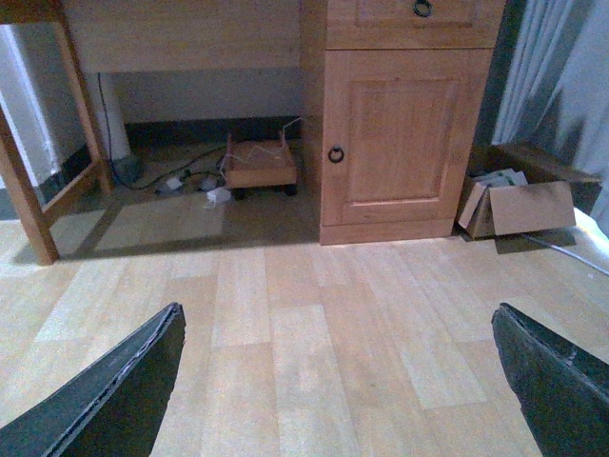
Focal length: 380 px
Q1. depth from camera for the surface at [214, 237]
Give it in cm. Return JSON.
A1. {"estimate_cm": 116.8}

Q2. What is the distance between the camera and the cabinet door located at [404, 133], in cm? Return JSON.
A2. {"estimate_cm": 97.3}

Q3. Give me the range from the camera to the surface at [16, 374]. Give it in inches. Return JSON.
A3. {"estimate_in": 29.0}

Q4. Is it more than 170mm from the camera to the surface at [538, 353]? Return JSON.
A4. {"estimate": false}

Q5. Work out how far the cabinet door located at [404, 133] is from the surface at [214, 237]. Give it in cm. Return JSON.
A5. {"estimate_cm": 63.0}

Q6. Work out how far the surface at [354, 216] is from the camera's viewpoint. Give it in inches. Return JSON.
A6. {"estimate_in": 42.2}

